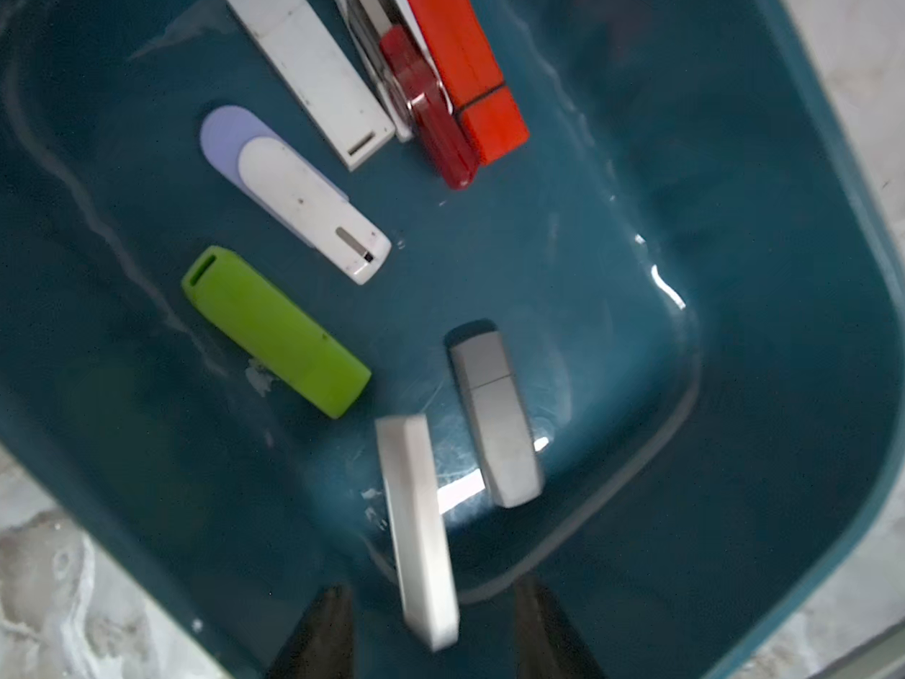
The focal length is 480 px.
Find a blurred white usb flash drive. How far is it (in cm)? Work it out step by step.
Location: (418, 528)
Endpoints: (391, 537), (444, 528)
Apparent size = √((444 - 391)² + (537 - 528)²) = 54 px
Physical size ≈ 1.5 cm
Depth = focal length × physical size / apparent size = 480 × 1.5 / 54 = 13.3 cm
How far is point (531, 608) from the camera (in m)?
0.084
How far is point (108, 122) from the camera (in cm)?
13.4
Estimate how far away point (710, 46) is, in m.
0.112
